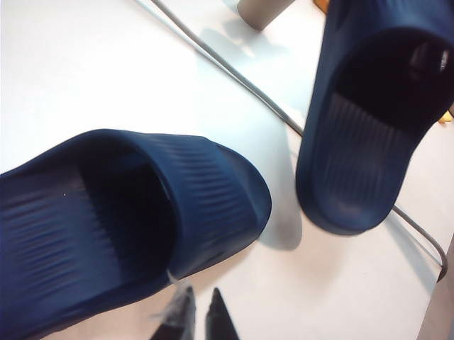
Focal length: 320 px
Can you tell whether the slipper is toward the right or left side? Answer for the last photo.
left
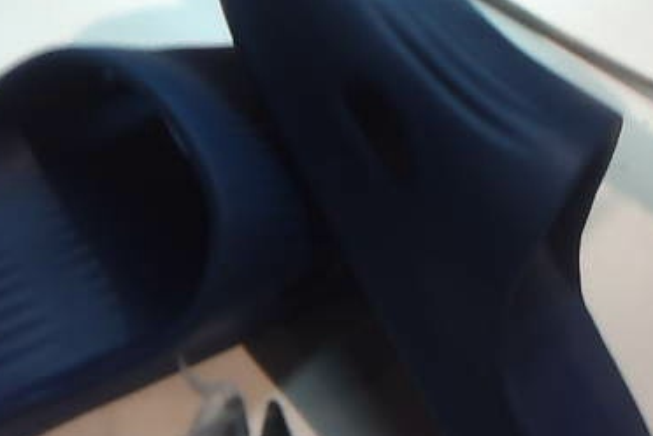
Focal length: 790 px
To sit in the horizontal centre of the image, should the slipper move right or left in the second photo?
left
